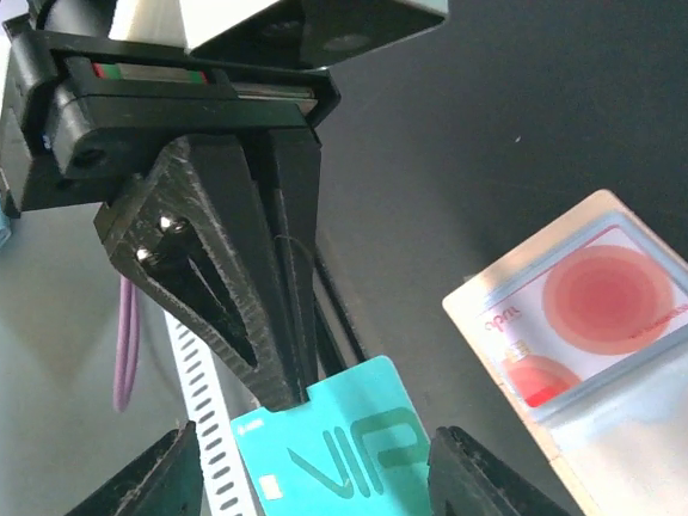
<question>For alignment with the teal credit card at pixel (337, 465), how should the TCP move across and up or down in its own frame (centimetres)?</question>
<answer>To center the teal credit card at pixel (337, 465) on the tool axis, the gripper moves 0.7 cm right and 2.9 cm down.</answer>
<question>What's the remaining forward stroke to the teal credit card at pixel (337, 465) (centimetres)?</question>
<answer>For the fingertips to be even with the teal credit card at pixel (337, 465), the arm must advance 2.4 cm.</answer>
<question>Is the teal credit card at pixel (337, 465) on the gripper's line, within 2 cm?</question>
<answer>No</answer>
